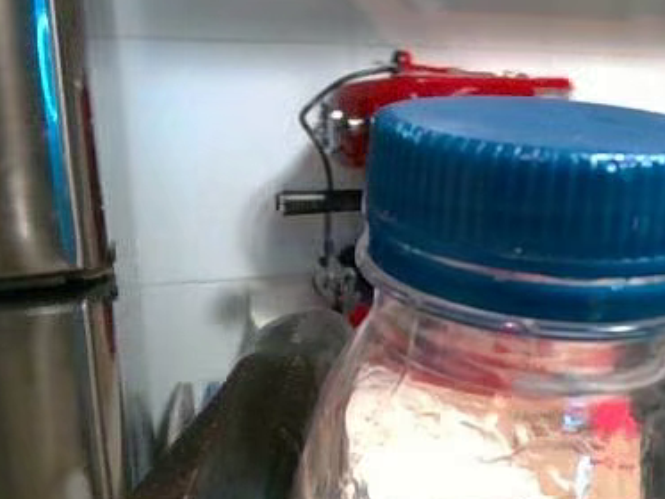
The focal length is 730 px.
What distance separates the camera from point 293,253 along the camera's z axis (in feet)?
2.989

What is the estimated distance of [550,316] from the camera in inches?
2.35

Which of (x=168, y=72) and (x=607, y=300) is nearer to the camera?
(x=607, y=300)

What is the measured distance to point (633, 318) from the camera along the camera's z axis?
0.059 meters

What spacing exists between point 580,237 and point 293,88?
862 millimetres

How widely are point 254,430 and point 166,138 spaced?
32.68 inches

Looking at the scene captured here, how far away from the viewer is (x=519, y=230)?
5.8 cm

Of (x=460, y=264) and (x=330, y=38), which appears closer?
(x=460, y=264)

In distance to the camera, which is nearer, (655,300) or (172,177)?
(655,300)

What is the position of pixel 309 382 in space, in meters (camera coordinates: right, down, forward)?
(-0.002, 0.014, 0.076)

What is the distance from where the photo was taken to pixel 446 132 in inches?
2.44

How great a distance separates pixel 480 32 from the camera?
94.5cm

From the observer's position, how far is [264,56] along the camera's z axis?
88.2 cm

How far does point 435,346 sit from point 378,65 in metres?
0.884

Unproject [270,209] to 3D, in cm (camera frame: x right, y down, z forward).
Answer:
(-7.3, -4.8, 90.1)

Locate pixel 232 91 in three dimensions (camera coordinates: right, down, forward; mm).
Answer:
(-114, -184, 879)

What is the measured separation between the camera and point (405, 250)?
65 millimetres

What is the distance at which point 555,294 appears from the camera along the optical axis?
58 mm

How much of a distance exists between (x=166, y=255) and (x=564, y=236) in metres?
0.848

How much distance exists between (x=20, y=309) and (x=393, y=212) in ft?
0.873
